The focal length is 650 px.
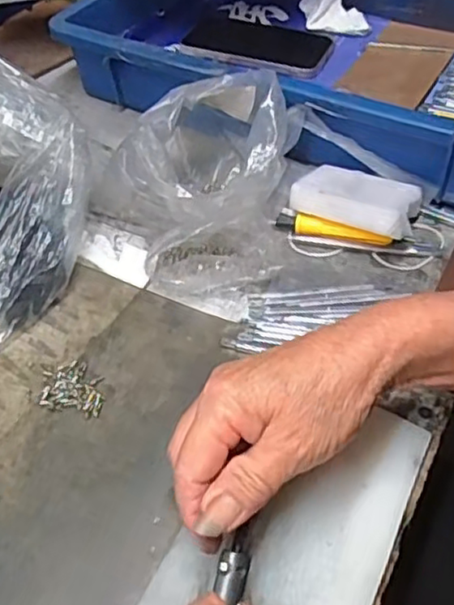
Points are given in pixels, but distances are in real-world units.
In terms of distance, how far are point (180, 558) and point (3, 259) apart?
0.21 metres

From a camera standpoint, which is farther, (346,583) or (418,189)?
(418,189)

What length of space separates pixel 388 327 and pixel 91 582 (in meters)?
0.19

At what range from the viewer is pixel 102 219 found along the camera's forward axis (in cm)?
48.9

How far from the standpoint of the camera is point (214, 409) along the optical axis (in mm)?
284

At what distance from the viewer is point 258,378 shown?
0.931 feet

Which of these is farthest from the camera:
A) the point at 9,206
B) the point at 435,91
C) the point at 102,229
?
the point at 435,91

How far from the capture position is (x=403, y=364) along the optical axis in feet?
0.96

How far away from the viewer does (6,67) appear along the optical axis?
43.8cm

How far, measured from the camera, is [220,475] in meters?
0.29

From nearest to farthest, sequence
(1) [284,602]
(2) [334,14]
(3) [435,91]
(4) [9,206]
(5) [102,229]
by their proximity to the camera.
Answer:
(1) [284,602]
(4) [9,206]
(5) [102,229]
(3) [435,91]
(2) [334,14]

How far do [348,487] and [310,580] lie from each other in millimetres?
49

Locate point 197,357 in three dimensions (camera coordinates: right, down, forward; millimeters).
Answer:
(-18, 33, 405)

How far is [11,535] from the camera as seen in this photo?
339mm

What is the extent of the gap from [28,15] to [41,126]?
337 mm

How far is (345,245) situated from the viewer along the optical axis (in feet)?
1.50

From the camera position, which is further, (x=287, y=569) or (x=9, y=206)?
(x=9, y=206)

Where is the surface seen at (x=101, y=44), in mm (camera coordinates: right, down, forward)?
(-103, -213, 516)

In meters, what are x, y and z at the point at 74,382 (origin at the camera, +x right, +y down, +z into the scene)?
(-0.091, 0.047, 0.392)

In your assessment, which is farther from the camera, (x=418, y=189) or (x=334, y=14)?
(x=334, y=14)

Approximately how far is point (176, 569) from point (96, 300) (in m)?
0.18

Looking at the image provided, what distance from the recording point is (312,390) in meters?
0.28

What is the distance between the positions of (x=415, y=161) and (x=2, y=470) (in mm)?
332
